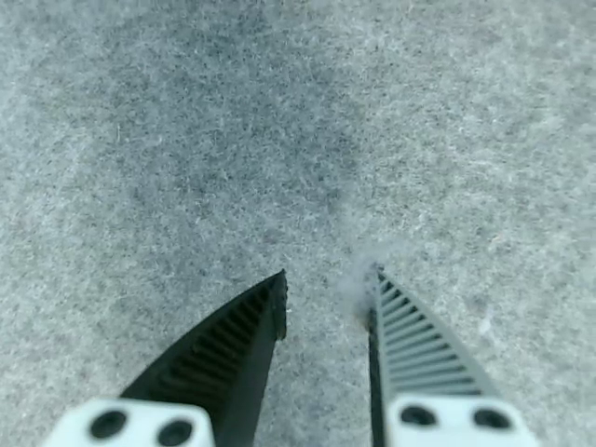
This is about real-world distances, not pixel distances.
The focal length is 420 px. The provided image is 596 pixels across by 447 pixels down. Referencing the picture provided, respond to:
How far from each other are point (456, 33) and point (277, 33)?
6.8cm

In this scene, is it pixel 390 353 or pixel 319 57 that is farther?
pixel 319 57

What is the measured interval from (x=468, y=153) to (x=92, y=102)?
0.494 feet

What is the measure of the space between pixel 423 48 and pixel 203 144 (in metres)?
0.092

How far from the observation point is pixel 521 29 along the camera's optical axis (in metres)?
0.157

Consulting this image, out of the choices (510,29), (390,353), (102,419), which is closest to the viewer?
(102,419)

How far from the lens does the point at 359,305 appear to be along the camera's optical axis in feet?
0.533

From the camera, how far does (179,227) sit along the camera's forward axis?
17.0 cm

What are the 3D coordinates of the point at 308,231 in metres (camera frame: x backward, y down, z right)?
(-0.164, 0.003, 0.005)

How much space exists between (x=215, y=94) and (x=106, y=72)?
4.7 cm

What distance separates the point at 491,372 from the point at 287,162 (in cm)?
11.1

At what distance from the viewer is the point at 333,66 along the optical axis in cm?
16.4

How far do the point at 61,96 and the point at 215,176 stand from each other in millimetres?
73

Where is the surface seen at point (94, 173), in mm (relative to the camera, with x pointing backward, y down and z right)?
(-173, -21, -83)

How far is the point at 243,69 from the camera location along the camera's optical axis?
0.548 feet

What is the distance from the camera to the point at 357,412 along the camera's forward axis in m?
0.162

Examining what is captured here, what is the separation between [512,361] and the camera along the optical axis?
0.157m

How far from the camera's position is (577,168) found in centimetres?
15.5

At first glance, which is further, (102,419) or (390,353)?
(390,353)

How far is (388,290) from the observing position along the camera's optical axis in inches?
4.95

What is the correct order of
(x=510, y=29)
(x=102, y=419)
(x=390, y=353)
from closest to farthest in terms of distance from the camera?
1. (x=102, y=419)
2. (x=390, y=353)
3. (x=510, y=29)

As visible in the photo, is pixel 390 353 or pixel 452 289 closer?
pixel 390 353

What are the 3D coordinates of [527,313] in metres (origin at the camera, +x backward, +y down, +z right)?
(-0.157, 0.033, 0.086)
